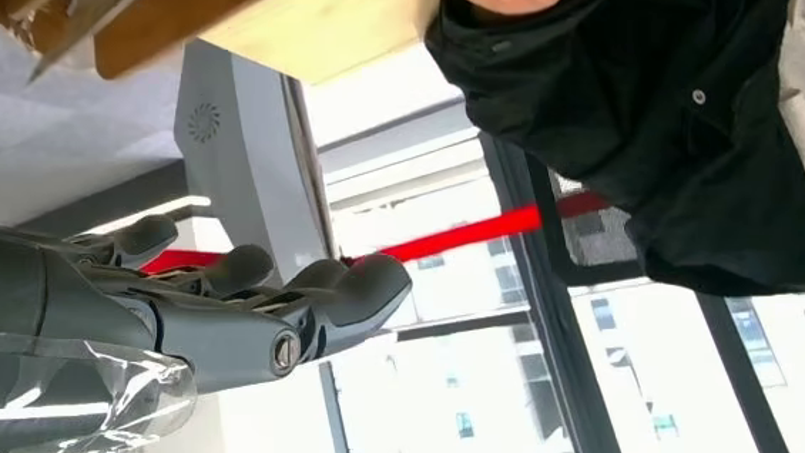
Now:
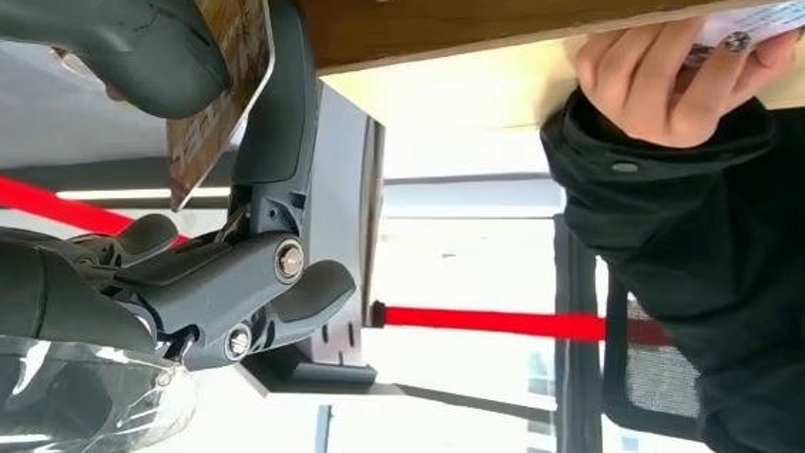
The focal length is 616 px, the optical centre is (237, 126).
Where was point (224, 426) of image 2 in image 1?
[239, 429]
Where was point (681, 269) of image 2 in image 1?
[577, 126]
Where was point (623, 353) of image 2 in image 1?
[557, 224]
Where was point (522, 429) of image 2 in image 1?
[509, 340]
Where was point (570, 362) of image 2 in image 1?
[529, 258]
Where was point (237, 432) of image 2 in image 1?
[252, 431]
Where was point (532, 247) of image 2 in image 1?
[468, 170]
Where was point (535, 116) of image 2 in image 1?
[416, 28]
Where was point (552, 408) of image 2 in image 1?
[526, 307]
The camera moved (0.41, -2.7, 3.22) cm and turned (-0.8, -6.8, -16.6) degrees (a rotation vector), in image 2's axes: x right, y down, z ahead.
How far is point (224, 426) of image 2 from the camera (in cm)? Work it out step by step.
Match in image 1: (239, 429)
Lens distortion: small
Corrected for the turn = (239, 429) rotated by (0.8, 6.8, 16.6) degrees = (226, 417)
Parallax in y = 417 - 426 = -9 px, too small to triangulate
Depth ≈ 295.6 cm
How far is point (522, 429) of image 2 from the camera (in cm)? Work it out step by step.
Match in image 1: (509, 340)
Lens distortion: small
Corrected for the turn = (509, 340) rotated by (0.8, 6.8, 16.6) degrees = (522, 425)
Parallax in y = 425 - 429 = -4 px, too small to triangulate
Depth ≈ 307.0 cm
